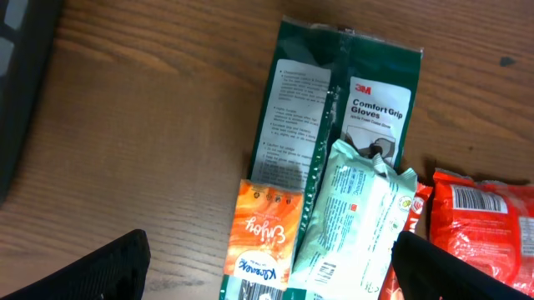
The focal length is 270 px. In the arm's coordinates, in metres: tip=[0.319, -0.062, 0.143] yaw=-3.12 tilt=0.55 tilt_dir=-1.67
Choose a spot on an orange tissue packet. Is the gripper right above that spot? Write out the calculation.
Orange tissue packet: pixel (264, 232)
Where the gripper would land: (257, 208)
Gap right in the picture ≈ 0.006 m
Gap up in the picture ≈ -0.017 m
Picture right, in the arm's axes = (cos(yaw), sin(yaw)) = (cos(-3.12), sin(-3.12)) = (-1.000, -0.022)
Picture up, in the arm's axes = (-sin(yaw), cos(yaw)) = (0.022, -1.000)
Move = gap right · picture right + gap up · picture up = 0.006 · (-1.000, -0.022) + (-0.017) · (0.022, -1.000) = (-0.006, 0.017) m
New position = tip + move = (0.319, -0.062) + (-0.006, 0.017) = (0.313, -0.045) m
Distance to move = √((-0.006)² + 0.017²) = 0.018 m
Lined up (within 0.02 m)? 0.018 < 0.02, so yes
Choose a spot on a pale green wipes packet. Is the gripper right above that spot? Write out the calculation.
Pale green wipes packet: pixel (365, 195)
Where the gripper would land: (257, 208)
Gap right in the picture ≈ 0.084 m
Gap up in the picture ≈ 0.010 m
Picture right, in the arm's axes = (cos(yaw), sin(yaw)) = (cos(-3.12), sin(-3.12)) = (-1.000, -0.022)
Picture up, in the arm's axes = (-sin(yaw), cos(yaw)) = (0.022, -1.000)
Move = gap right · picture right + gap up · picture up = 0.084 · (-1.000, -0.022) + 0.010 · (0.022, -1.000) = (-0.084, -0.012) m
New position = tip + move = (0.319, -0.062) + (-0.084, -0.012) = (0.235, -0.074) m
Distance to move = √((-0.084)² + (-0.012)²) = 0.085 m
Lined up (within 0.02 m)? 0.085 ≥ 0.02, so no
